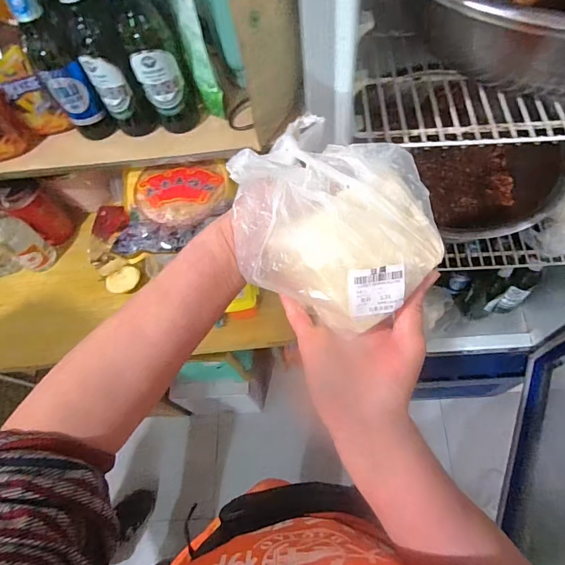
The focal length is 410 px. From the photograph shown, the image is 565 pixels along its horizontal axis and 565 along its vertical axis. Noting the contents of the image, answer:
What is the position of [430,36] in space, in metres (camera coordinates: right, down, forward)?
(0.183, -0.300, 0.505)

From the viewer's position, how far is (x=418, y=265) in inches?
11.28

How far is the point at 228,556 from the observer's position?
1.062 feet

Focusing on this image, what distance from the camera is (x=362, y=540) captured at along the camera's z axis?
13.01 inches

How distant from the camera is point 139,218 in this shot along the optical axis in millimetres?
765

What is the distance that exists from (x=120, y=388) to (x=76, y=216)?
0.788m

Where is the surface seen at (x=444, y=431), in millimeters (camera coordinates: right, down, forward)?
(572, 527, 1389)

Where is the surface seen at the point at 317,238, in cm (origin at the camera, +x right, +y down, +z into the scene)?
(2.5, -2.9, 27.8)

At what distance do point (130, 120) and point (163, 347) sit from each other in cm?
54.0

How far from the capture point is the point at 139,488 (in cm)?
138.6

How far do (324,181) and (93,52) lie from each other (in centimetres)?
55.0

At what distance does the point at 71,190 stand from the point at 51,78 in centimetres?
33.8

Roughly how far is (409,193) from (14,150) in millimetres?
741

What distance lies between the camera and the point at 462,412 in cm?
133.3

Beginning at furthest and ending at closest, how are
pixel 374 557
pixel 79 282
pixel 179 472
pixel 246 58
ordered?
1. pixel 179 472
2. pixel 79 282
3. pixel 246 58
4. pixel 374 557

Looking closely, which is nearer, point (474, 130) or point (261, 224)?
point (261, 224)

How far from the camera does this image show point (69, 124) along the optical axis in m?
0.780

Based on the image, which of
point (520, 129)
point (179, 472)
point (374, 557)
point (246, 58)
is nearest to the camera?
point (374, 557)

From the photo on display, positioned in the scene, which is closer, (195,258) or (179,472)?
(195,258)

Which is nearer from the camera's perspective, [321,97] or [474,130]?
[321,97]

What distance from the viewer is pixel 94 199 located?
3.367 feet

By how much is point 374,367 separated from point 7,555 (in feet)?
0.795

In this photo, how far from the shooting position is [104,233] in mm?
928
